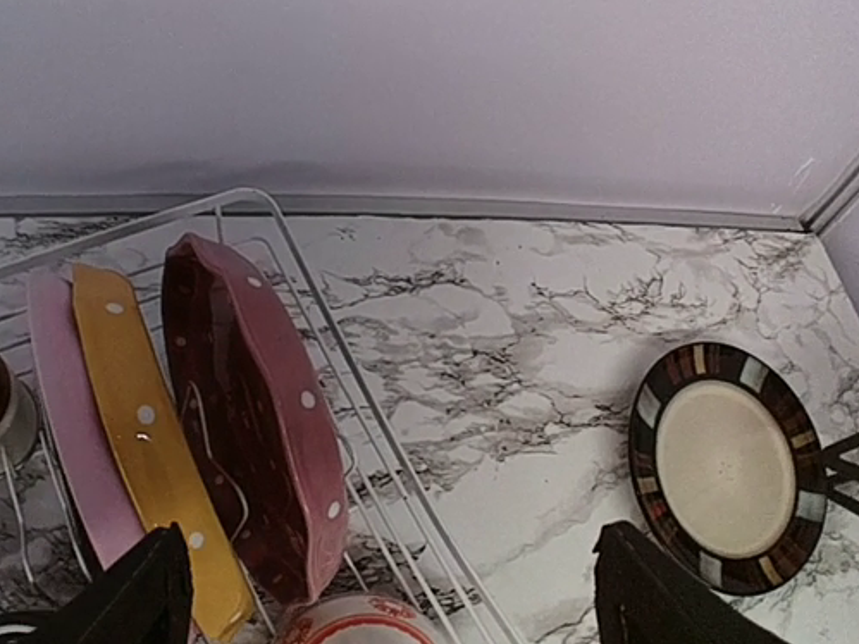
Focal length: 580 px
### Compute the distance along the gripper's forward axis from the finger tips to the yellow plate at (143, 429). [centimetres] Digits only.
7.7

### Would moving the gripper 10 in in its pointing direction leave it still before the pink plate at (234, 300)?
No.

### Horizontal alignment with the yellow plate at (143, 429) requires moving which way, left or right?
left

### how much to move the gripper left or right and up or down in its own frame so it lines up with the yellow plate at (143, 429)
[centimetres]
left by 8.3; down by 3.9

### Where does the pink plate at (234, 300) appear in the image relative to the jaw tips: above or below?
Above.

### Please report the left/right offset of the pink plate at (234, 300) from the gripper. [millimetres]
left by 59

